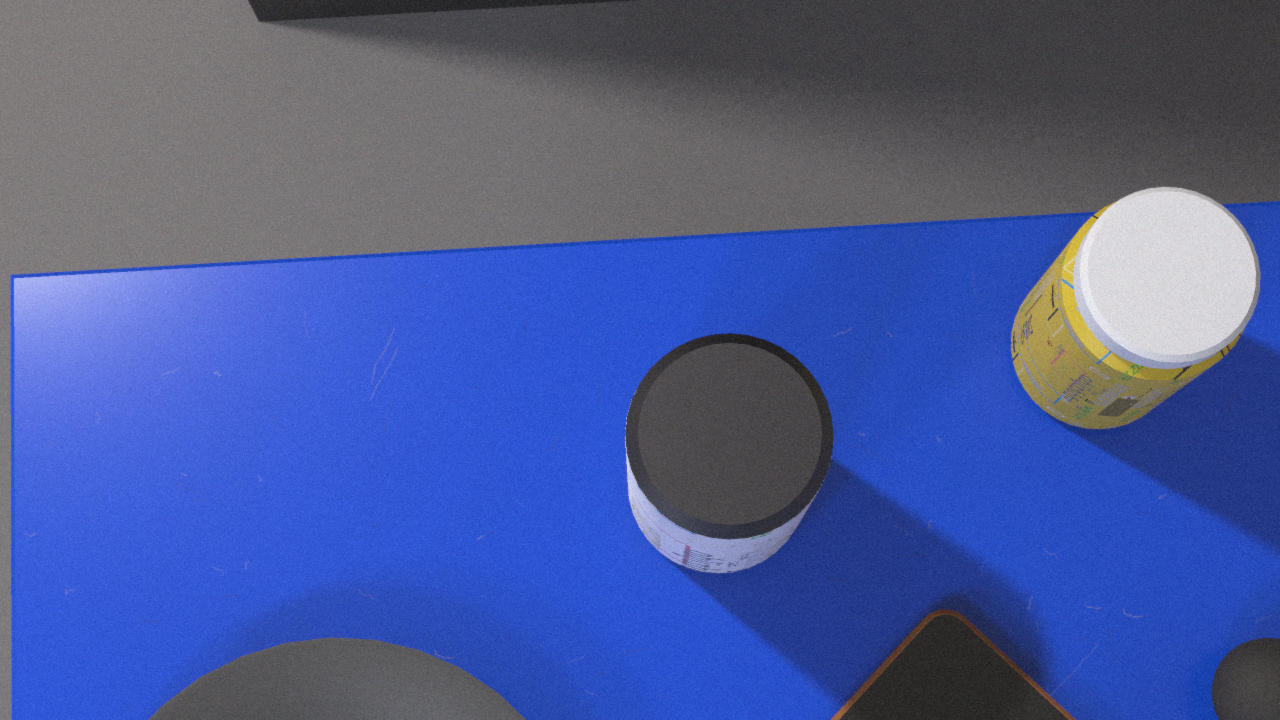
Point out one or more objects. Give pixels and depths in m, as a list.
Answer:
- can (725, 451): 0.672 m

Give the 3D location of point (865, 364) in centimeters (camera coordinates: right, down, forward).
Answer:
(8.5, 0.2, 80.1)

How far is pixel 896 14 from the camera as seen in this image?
149.9 cm

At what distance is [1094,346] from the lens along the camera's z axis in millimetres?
694

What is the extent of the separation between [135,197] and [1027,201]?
2.018ft

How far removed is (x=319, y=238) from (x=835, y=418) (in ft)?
2.429

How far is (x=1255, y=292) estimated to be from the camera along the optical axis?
67.9cm

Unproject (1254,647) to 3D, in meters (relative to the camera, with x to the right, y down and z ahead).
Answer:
(0.216, 0.101, 0.751)

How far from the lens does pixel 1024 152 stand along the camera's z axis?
147.9 centimetres

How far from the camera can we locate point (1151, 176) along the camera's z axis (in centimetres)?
147.6

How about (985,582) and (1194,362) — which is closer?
(1194,362)

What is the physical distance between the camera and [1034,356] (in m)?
0.759

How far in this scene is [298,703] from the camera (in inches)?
30.11

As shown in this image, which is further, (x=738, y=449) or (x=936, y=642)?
(x=936, y=642)

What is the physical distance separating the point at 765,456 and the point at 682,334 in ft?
0.460

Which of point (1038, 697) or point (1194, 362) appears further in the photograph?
point (1038, 697)

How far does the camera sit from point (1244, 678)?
744 millimetres

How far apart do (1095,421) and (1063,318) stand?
3.30 inches
